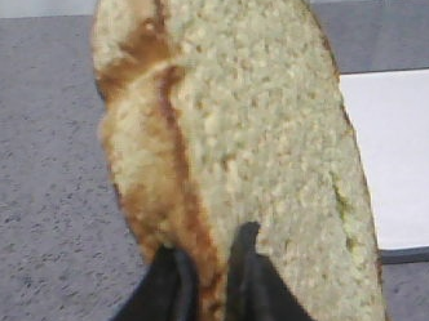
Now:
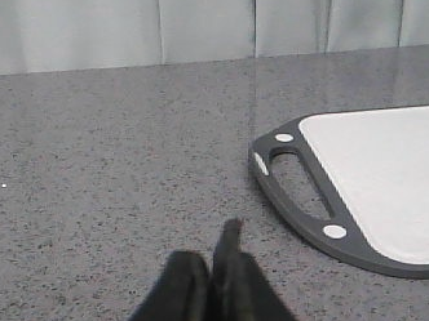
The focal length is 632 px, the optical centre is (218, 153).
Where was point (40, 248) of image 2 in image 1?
[7, 222]
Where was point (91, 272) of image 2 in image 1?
[58, 251]
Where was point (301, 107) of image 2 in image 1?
hidden
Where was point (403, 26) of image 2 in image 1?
out of view
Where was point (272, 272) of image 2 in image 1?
hidden
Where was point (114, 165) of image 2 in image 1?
[85, 129]
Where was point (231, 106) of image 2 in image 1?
hidden
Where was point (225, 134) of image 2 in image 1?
hidden
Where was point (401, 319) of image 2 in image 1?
hidden
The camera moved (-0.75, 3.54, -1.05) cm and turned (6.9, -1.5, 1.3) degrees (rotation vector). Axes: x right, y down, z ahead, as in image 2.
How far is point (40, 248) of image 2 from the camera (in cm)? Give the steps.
Same point in image 1: (7, 222)
Lens distortion: small
Corrected for the turn = (7, 222) rotated by (-6.9, 1.5, -1.3) degrees = (24, 304)
Shift in y = 304 - 248 = 56 px
Pixels from centre = 304 - 153 = 151 px
Depth = (focal length * move down - pixels from centre * move ahead) / shift = (632 * 3.54 - 151 * (-1.05)) / 56 = (2237.28 - (-158.55)) / 56 = 2395.83 / 56 = 42.8 cm
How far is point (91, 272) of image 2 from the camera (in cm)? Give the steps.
Same point in image 1: (58, 251)
Lens distortion: small
Corrected for the turn = (58, 251) rotated by (-6.9, 1.5, -1.3) degrees = (75, 333)
Shift in y = 333 - 272 = 61 px
Pixels from centre = 333 - 153 = 180 px
Depth = (focal length * move down - pixels from centre * move ahead) / shift = (632 * 3.54 - 180 * (-1.05)) / 61 = (2237.28 - (-189)) / 61 = 2426.28 / 61 = 39.8 cm
